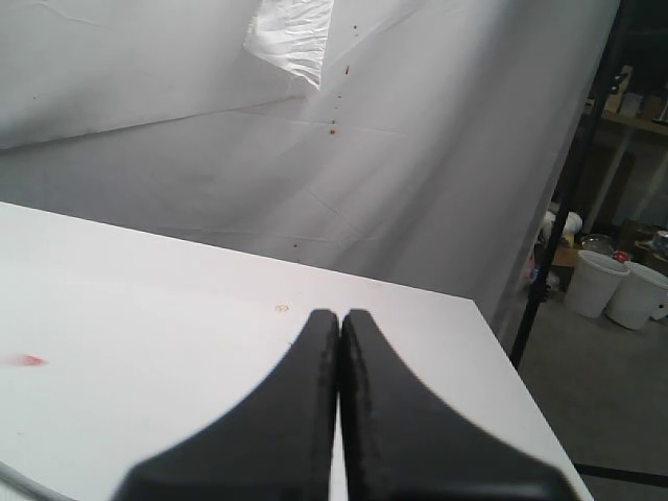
1. Relative to the camera, is the surface at column 283, row 180 nearer than the surface at column 572, row 233? Yes or no?
yes
2. What depth would a depth sensor at the camera report for the surface at column 368, row 134? Report lengths in cm.
101.7 centimetres
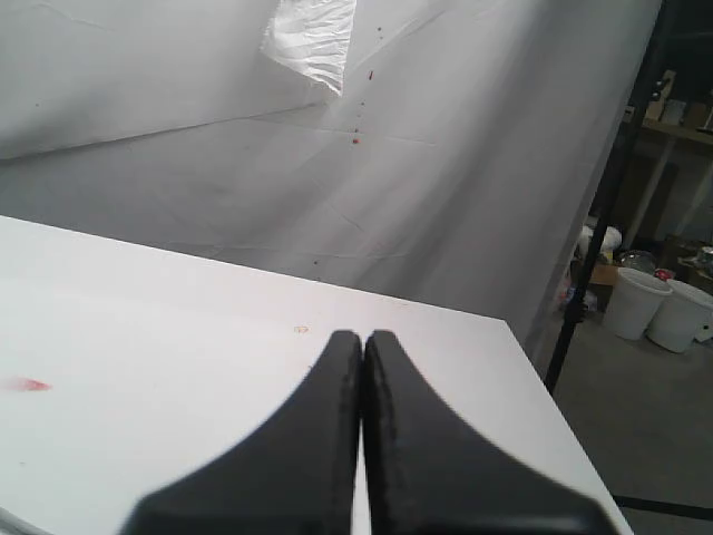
3. Relative to the camera, is the surface at column 657, row 185 nearer than the surface at column 77, row 126? Yes or no?
no
4. What depth would a depth sensor at the camera report for the surface at column 183, row 74? Report lengths in cm.
88.4 centimetres
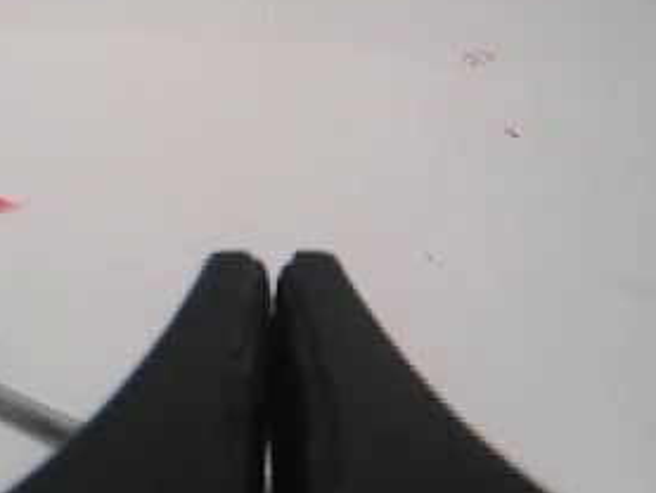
5. Relative to the camera, is the surface at column 58, row 105 nearer than the surface at column 271, row 250? Yes or no?
no
6. What depth would a depth sensor at the camera report for the surface at column 328, row 314? Report lengths in cm.
10.5 centimetres
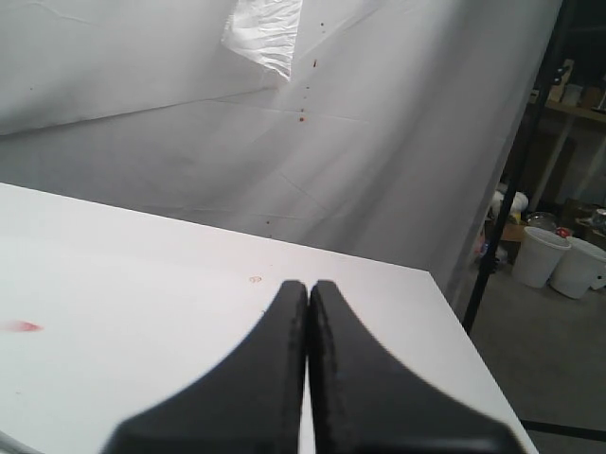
7. Relative to the camera, is the surface at column 26, row 137 nearer than the surface at column 453, row 155? Yes or no?
yes
8. What depth would a depth sensor at the camera report for the surface at column 525, row 325? Report lengths in cm.
209.8 centimetres
